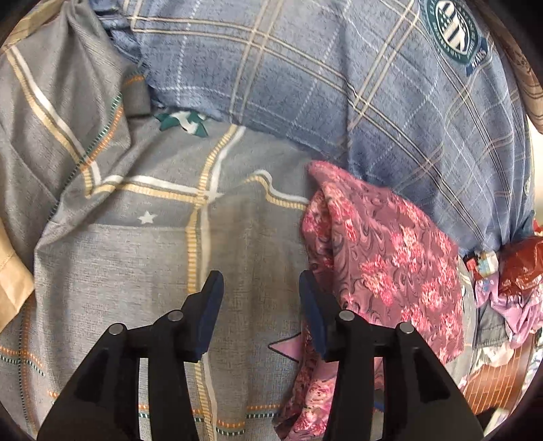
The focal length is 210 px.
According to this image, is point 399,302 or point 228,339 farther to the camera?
point 399,302

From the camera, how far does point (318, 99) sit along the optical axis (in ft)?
0.643

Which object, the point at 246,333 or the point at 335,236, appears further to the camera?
the point at 335,236

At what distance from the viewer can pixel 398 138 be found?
22.6 cm

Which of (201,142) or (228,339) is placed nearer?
(228,339)

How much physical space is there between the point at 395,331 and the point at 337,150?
0.232 m

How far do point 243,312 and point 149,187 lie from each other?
0.130 m

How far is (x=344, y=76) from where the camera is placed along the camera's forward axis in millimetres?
173

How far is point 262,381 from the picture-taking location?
12.2 centimetres

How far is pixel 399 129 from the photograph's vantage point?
0.216m

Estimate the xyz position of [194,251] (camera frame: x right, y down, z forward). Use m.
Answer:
(-0.054, 0.021, 0.149)

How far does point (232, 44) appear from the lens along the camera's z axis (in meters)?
0.144

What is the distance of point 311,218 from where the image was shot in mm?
188

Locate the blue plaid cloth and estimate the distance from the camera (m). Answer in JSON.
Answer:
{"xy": [305, 85], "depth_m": 0.183}

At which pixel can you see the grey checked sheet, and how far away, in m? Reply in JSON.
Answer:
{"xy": [135, 265], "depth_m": 0.125}

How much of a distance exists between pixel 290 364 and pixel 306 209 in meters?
0.139

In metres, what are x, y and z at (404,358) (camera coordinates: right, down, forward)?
(0.049, 0.048, 0.050)

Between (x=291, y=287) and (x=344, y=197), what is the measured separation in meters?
0.114

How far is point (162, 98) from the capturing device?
0.177 metres
